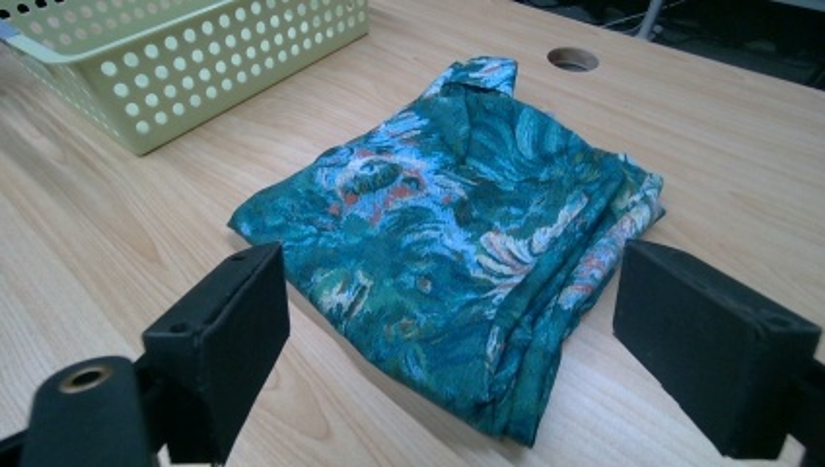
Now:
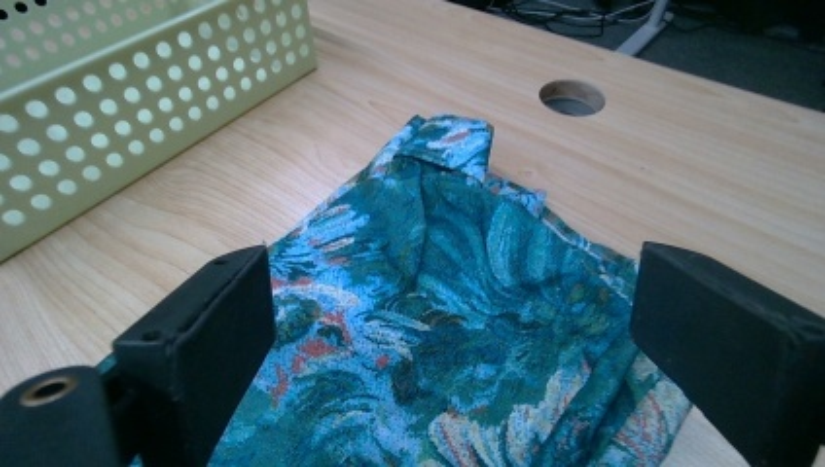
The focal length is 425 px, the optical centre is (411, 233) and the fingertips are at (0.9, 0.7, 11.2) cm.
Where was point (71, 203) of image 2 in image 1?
[185, 119]
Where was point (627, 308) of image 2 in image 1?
[612, 164]
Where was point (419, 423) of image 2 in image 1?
[473, 237]
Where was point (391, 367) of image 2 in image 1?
[453, 203]
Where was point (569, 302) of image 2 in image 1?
[573, 164]
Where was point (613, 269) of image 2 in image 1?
[603, 155]
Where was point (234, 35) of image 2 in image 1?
[302, 4]
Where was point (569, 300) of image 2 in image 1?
[573, 163]
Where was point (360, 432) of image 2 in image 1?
[433, 242]
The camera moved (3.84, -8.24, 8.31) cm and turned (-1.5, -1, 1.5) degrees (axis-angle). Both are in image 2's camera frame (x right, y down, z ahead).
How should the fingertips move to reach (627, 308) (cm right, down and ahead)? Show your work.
In image 1: (612, 164)
Lens distortion: small
With the camera's turn undone = (612, 164) rotated by (1.5, 1, -1.5) degrees = (620, 146)
Parallax in y = 146 - 308 = -162 px
Pixels from centre = 146 - 233 = -87 px
Depth = (focal length × move down - pixels from centre × move ahead) / parallax = (425 × (-8.24) - (-87) × 8.31) / (-162) = (-3502 - (-722.97)) / (-162) = -2779.03 / (-162) = 17.2 cm
Right of the camera = (x - centre x) × depth / focal length = (627 - 411) × 17.2 / 425 = 8.7 cm
Down from the camera = (y - centre y) × depth / focal length = (308 - 233) × 17.2 / 425 = 3.0 cm
Offset = (right, down, depth) - fingertips = (8.7, 3.0, 17.2) - (0.9, 0.7, 11.2) = (7.8, 2.3, 6.0) cm
Would closing now pinch that exact spot? no
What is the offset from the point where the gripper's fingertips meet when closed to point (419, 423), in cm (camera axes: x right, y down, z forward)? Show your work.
In image 1: (473, 237)
Lens distortion: small
With the camera's turn undone = (473, 237) rotated by (1.5, 1, -1.5) degrees = (481, 224)
Parallax in y = 224 - 423 = -199 px
Pixels from centre = 224 - 233 = -9 px
Depth = (focal length × move down - pixels from centre × move ahead) / parallax = (425 × (-8.24) - (-9) × 8.31) / (-199) = (-3502 - (-74.79)) / (-199) = -3427.21 / (-199) = 17.2 cm
Right of the camera = (x - centre x) × depth / focal length = (419 - 411) × 17.2 / 425 = 0.3 cm
Down from the camera = (y - centre y) × depth / focal length = (423 - 233) × 17.2 / 425 = 7.7 cm
Offset = (right, down, depth) - fingertips = (0.3, 7.7, 17.2) - (0.9, 0.7, 11.2) = (-0.6, 7.0, 6.0) cm
Would closing now pinch that exact spot? no
